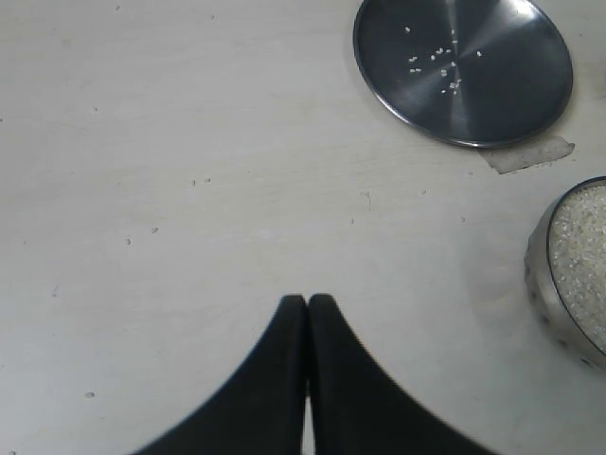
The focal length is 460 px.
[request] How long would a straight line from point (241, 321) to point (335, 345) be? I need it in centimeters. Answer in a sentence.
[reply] A string stretched from point (241, 321) to point (335, 345) would measure 24.2 centimeters.
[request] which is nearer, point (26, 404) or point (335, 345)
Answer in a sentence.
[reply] The nearer to the camera, of point (26, 404) and point (335, 345), is point (335, 345).
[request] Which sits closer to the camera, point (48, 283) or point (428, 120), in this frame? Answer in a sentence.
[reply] Between point (48, 283) and point (428, 120), the one more in the foreground is point (48, 283).
